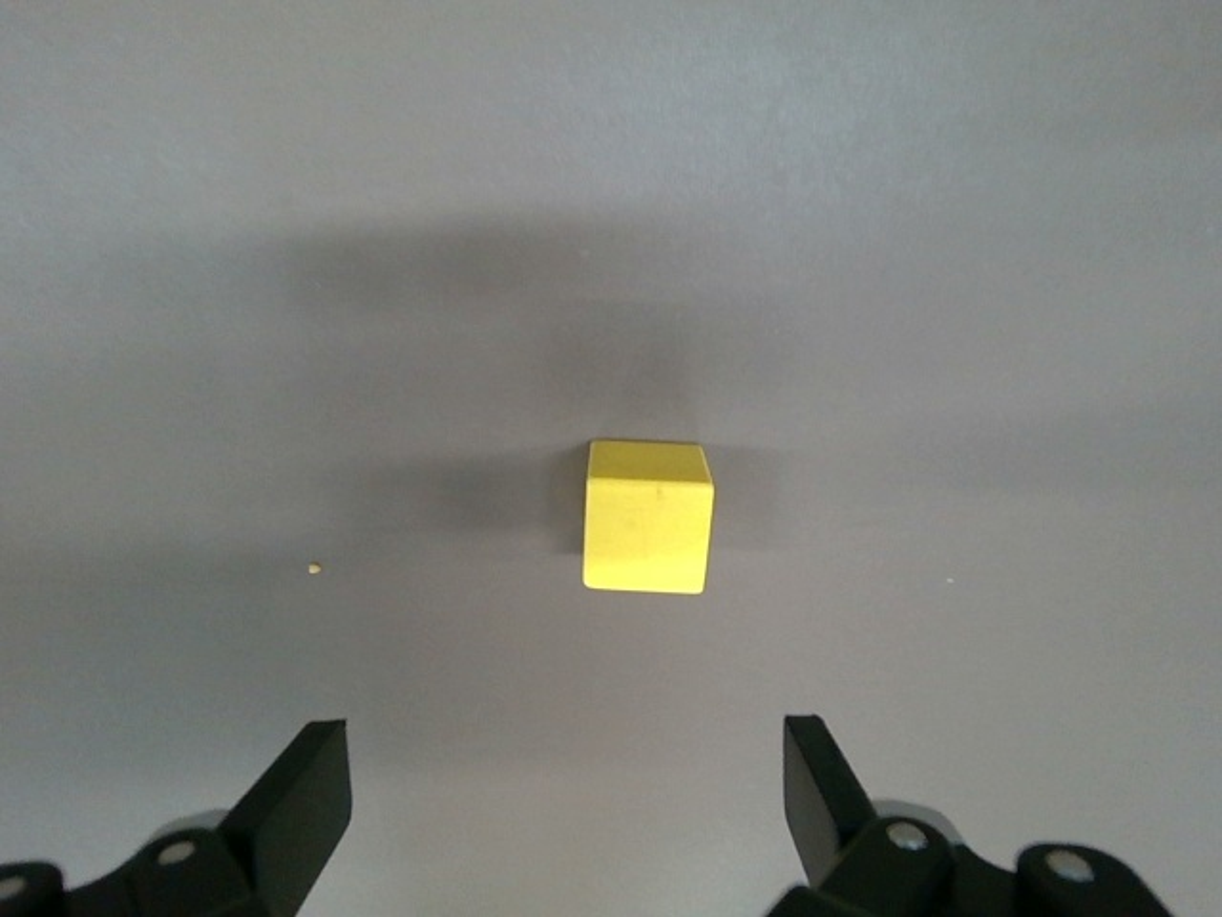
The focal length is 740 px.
What gripper opening do I need for the yellow block? I need it in inches. Answer in JSON. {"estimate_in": 1.9}
